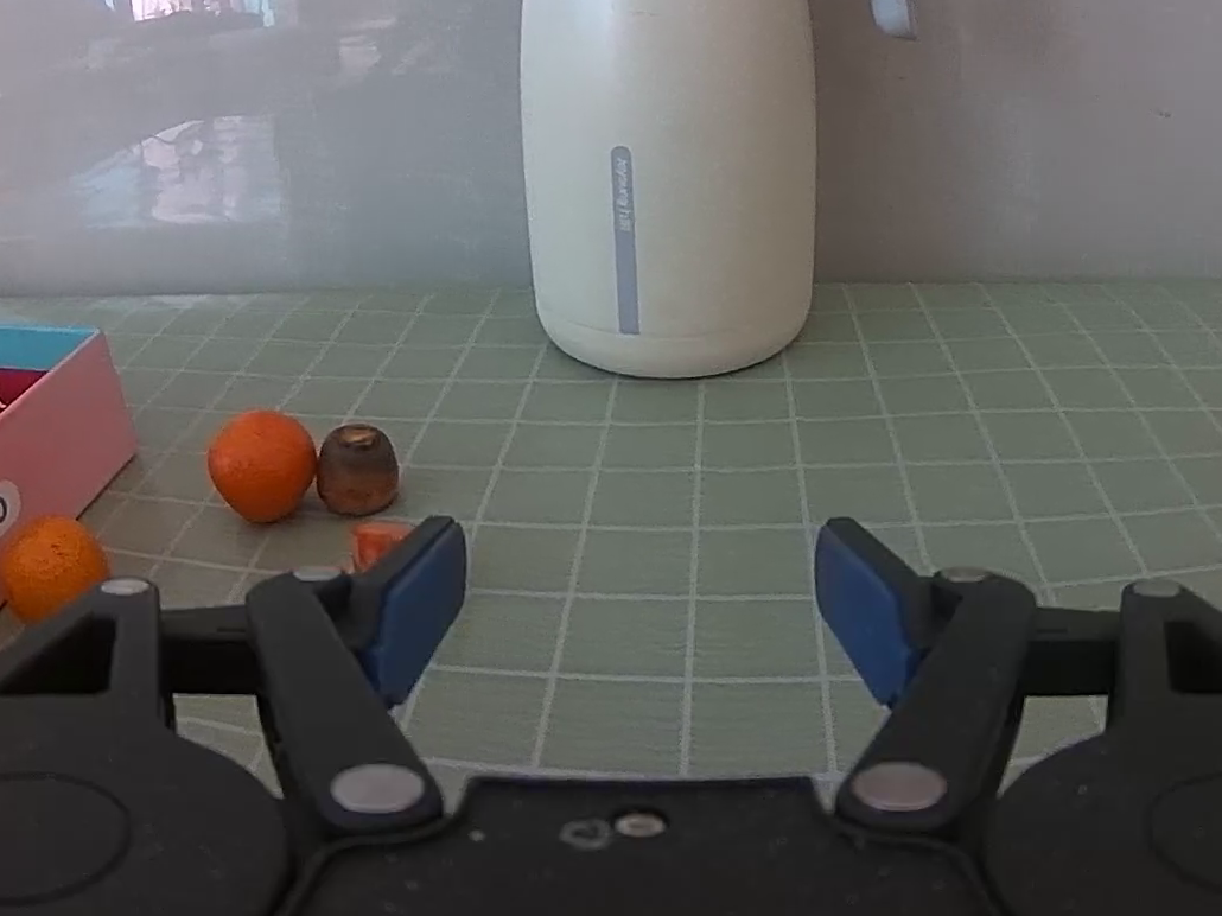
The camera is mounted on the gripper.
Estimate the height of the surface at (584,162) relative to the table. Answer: 9.2 cm.
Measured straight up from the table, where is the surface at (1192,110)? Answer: 9.5 cm.
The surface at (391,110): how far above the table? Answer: 9.2 cm.
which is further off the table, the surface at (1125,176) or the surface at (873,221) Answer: The surface at (1125,176).
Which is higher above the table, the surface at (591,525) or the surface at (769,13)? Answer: The surface at (769,13).
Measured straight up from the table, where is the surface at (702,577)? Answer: 0.0 cm.
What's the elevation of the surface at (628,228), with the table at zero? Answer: 6.8 cm.
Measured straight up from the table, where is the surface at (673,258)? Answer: 5.5 cm.
